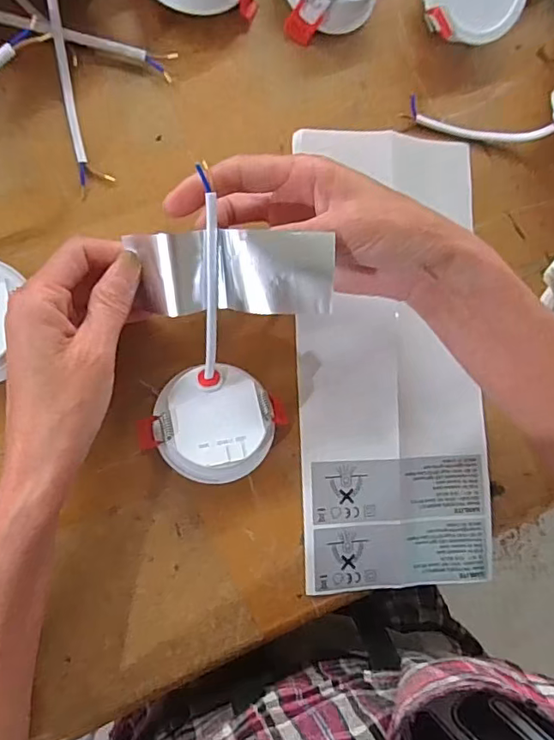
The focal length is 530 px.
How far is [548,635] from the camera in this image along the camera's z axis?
121.2 cm

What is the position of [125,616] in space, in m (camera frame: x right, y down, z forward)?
(-0.092, 0.149, 0.304)

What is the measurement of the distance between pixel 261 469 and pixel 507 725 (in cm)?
17.7

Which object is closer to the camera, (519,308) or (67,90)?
(519,308)

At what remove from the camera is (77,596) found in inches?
11.79

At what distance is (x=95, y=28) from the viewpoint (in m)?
0.331

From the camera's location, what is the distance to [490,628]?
1338 millimetres

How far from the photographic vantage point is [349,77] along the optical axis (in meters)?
0.372

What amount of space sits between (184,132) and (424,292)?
0.180 metres

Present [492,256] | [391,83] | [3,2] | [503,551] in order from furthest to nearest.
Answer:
1. [503,551]
2. [391,83]
3. [3,2]
4. [492,256]

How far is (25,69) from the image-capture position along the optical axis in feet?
1.061

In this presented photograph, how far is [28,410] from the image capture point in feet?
0.777

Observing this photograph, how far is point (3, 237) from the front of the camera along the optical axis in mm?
310

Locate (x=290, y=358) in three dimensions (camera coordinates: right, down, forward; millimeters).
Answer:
(8, -6, 344)

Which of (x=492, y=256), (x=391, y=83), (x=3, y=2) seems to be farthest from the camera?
(x=391, y=83)

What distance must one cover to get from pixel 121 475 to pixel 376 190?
214 mm

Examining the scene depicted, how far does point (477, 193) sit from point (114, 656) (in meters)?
0.385

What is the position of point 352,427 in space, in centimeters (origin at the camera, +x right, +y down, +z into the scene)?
(4.8, 3.8, 34.5)

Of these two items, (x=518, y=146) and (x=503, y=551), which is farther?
(x=503, y=551)

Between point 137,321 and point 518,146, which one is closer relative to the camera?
point 137,321

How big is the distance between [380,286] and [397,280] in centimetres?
1.1

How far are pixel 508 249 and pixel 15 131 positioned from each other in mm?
332

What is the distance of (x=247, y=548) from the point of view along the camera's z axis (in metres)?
0.324
